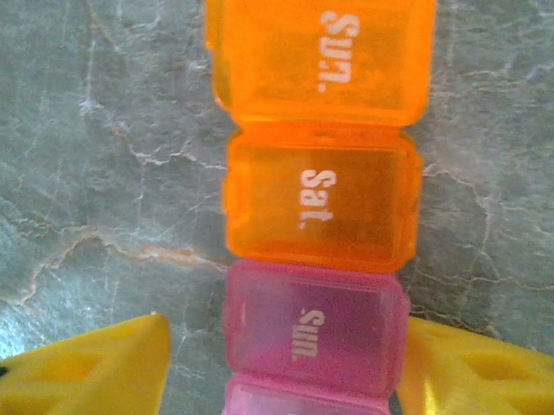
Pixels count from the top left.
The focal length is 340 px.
- Sideways, where's the pink box at [308, 324] compared to the fingertips? Use a full sentence.
- The lateral move that lines the hand up with the pink box at [308, 324] is 0.2 in to the right.
- What about the orange container at [318, 194], within 3.9 in of the jaw tips? Answer yes or no.
- Yes.
